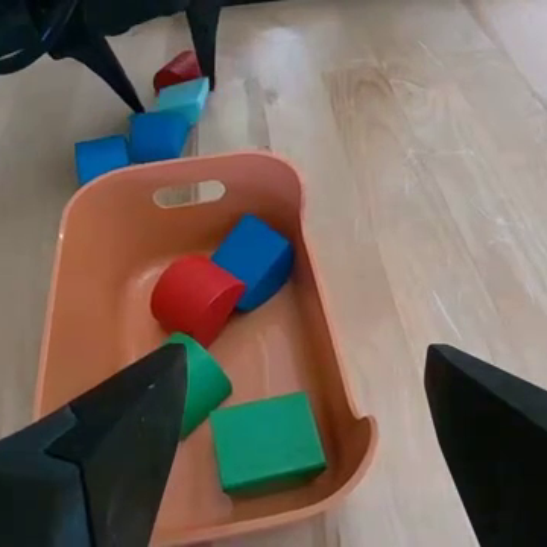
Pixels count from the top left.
### Would turning the camera right reduce the error in centring the light blue block near (181, 99)?
No

### With y measured upward from the image's bottom edge, is the y of the red block near (198, 290) greater than the y of the light blue block near (181, 99)?
No

### In a right-to-left scan of the image, is the light blue block near (181, 99) met before or after the midpoint?
After

